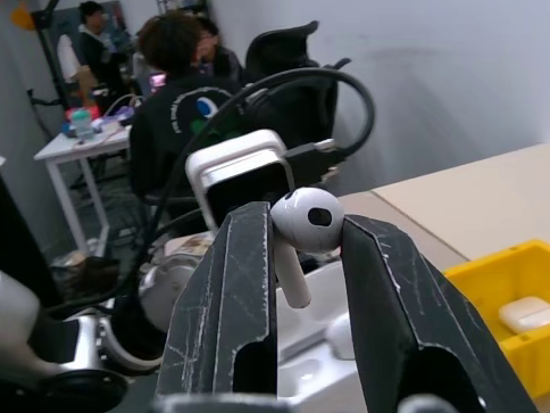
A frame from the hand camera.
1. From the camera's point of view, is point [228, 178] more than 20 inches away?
no
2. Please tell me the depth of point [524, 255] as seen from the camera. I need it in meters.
0.432
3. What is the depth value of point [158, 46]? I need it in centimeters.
137.4
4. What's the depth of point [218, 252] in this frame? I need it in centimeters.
7.4
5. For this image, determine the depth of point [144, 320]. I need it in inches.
12.5
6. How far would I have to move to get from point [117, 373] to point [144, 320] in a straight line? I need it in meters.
0.065
